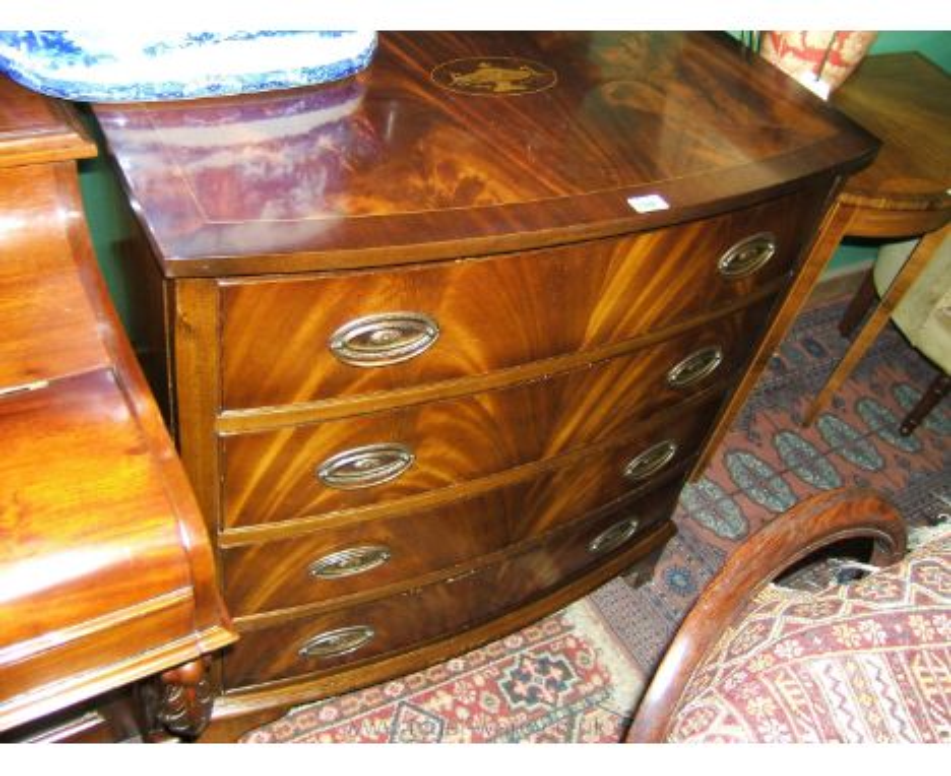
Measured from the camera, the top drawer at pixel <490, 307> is one hundred fifty-six centimetres away.
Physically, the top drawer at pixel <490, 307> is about seventy-three centimetres in length.
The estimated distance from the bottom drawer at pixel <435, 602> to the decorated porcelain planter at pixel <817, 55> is one hundred five centimetres.
